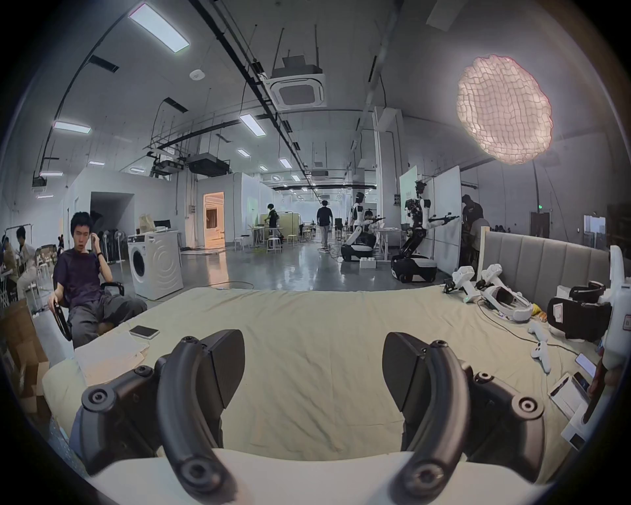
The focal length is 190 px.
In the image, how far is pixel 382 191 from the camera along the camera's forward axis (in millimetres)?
5544

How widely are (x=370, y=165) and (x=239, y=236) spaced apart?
5745 millimetres

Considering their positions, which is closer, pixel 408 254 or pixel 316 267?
pixel 408 254

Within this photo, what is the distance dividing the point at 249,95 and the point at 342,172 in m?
4.826

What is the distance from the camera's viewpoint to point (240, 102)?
11.940ft

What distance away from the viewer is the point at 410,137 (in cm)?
552.6

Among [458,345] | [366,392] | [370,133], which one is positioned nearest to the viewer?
[366,392]

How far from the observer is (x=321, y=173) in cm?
727.0

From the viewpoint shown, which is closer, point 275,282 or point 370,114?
point 275,282

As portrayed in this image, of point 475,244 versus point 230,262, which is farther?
point 230,262

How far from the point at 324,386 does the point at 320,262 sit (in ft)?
12.615

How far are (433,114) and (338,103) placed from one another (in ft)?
11.008

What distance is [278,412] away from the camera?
11.27 inches

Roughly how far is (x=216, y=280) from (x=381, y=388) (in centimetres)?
312.3

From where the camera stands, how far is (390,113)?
10.797 feet

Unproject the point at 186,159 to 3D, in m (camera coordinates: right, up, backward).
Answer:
(-4.637, 3.338, -5.077)

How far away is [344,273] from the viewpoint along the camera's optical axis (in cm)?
329.9

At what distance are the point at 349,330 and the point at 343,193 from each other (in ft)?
22.853

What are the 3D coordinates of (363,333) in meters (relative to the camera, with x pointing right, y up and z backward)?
(0.164, -0.279, -0.594)

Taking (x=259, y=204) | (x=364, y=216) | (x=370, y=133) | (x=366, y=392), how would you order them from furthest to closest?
1. (x=259, y=204)
2. (x=370, y=133)
3. (x=364, y=216)
4. (x=366, y=392)

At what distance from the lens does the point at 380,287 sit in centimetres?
243.5

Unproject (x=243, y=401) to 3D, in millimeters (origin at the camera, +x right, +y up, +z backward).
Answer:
(-160, -328, -305)

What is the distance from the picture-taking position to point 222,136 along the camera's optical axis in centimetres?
563.6
